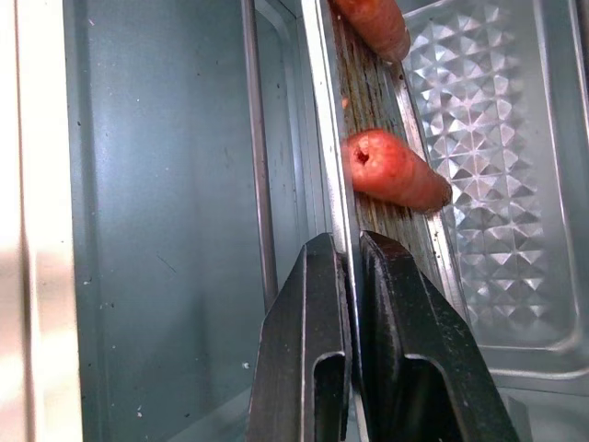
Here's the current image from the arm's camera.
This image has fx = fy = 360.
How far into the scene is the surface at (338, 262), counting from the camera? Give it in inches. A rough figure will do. Approximately 3 in
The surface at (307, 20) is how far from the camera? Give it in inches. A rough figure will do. Approximately 4 in
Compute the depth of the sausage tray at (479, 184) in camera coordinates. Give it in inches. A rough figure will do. Approximately 9 in
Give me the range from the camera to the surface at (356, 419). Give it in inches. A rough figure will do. Approximately 3 in
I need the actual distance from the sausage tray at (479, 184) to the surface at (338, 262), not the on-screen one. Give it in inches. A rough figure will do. Approximately 7 in
